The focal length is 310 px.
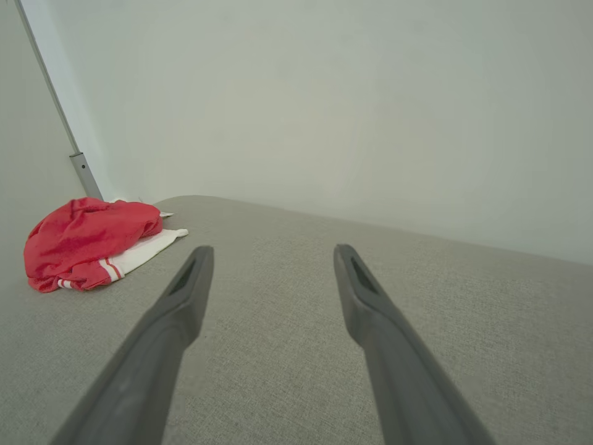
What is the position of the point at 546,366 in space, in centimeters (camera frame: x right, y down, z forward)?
(18.2, 10.5, 22.0)

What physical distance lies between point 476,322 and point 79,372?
34.8cm

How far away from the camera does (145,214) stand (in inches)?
17.50

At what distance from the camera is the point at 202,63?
64.1cm

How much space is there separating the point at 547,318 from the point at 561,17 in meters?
0.353

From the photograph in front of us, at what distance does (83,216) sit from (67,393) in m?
0.257

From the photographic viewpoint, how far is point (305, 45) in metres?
0.518

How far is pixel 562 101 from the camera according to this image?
38.4 cm

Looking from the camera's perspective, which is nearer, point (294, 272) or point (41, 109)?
point (294, 272)

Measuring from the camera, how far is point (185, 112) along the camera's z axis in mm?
725

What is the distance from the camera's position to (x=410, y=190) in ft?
1.751

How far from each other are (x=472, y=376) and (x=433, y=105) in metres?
0.383

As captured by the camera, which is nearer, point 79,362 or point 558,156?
point 79,362

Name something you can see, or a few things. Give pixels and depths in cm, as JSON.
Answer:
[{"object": "garment", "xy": [80, 241], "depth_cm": 38.3}]

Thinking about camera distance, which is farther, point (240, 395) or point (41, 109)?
point (41, 109)

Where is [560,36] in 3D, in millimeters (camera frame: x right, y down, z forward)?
(319, -225, 359)

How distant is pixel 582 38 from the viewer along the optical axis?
1.150 ft

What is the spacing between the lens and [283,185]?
670mm
